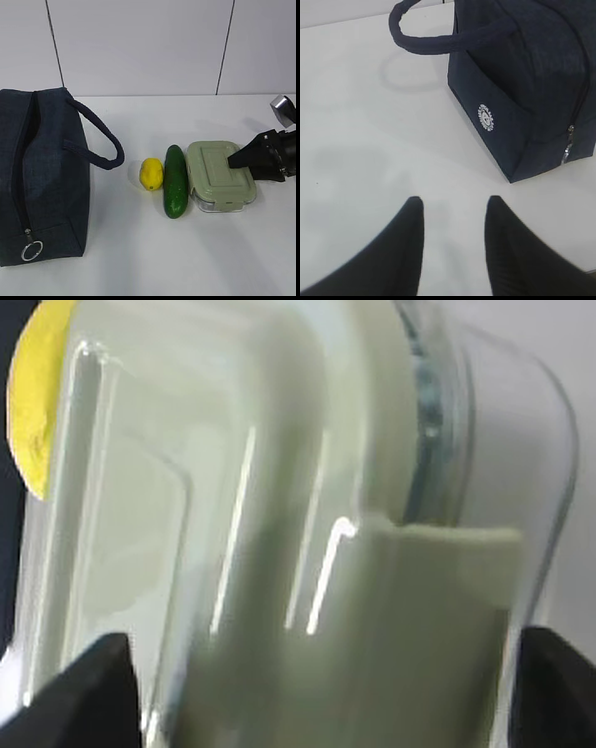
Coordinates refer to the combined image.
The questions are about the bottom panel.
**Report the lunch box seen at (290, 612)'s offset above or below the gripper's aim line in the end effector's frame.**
up 1.8 cm

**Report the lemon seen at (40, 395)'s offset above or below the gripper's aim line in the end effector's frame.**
up 0.8 cm

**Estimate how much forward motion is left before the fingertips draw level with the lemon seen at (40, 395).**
12.9 cm

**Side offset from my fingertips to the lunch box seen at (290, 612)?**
left 0.4 cm

